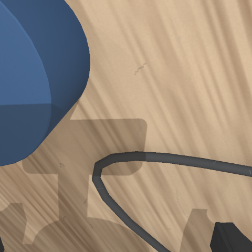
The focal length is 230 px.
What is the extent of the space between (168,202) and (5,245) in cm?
13.8

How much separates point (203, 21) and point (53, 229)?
0.508 feet

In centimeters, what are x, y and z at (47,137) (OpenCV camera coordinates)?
(-4.2, 0.6, 12.2)

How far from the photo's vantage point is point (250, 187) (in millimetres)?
118

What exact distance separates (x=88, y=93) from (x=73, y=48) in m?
0.028

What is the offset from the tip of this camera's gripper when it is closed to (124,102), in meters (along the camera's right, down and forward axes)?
(0.008, -0.061, -0.001)

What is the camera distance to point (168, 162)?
112 millimetres

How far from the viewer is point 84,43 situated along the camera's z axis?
0.091 metres

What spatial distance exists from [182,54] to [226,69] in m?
0.018

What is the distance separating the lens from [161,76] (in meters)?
0.097

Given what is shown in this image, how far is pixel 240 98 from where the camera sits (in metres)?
0.097

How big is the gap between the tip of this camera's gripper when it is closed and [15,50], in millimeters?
87

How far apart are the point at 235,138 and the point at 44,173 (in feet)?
0.343

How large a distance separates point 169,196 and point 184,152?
3.1 centimetres

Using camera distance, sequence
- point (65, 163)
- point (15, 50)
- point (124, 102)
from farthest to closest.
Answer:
1. point (65, 163)
2. point (124, 102)
3. point (15, 50)

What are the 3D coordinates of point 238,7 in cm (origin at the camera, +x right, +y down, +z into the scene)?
(3.9, -4.2, 8.1)

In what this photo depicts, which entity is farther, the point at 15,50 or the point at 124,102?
the point at 124,102

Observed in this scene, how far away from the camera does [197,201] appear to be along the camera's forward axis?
5.02 inches

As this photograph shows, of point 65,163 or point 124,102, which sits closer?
point 124,102

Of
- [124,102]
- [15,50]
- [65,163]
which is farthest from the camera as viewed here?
[65,163]

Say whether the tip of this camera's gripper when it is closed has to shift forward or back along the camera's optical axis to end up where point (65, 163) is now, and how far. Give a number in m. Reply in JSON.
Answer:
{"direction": "forward", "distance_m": 0.023}

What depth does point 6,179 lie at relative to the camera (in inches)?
5.61

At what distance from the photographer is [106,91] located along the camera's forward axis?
0.104 meters

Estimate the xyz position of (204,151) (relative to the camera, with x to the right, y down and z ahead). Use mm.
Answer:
(38, 12, 111)

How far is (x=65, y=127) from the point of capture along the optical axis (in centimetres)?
11.7
